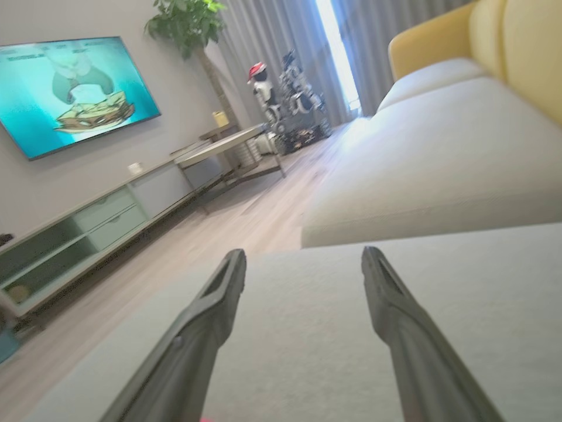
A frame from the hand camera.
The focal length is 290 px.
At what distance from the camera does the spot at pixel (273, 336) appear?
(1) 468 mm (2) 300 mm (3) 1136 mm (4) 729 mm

(2)

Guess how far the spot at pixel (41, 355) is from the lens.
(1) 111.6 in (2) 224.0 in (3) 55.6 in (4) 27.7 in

(3)

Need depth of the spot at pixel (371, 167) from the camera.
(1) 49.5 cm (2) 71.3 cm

(2)

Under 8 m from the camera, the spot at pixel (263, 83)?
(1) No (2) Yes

(2)

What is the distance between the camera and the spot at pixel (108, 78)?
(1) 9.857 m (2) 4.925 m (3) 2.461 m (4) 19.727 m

(3)

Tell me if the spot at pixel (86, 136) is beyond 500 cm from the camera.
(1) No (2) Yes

(1)

